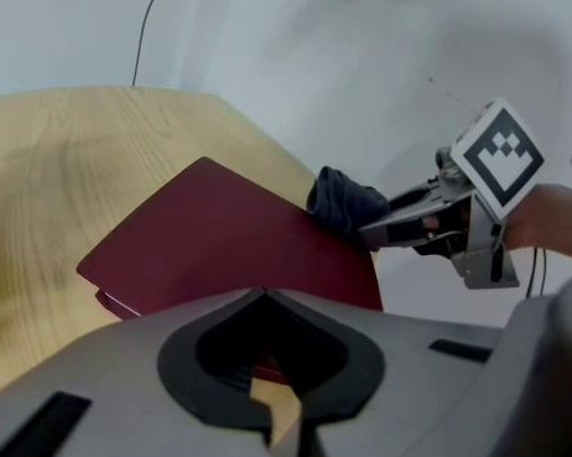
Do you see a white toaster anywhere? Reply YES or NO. NO
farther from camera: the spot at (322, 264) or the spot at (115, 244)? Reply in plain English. Seen from the camera, of the spot at (322, 264) and the spot at (115, 244) the further one is the spot at (322, 264).
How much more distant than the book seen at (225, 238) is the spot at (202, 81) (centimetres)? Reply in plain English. The depth of the spot at (202, 81) minus the depth of the book seen at (225, 238) comes out to 33.1 cm.
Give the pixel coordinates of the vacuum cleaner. I don't see any vacuum cleaner in this image.
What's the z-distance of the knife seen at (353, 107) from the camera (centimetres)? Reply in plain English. I can't see the knife here.
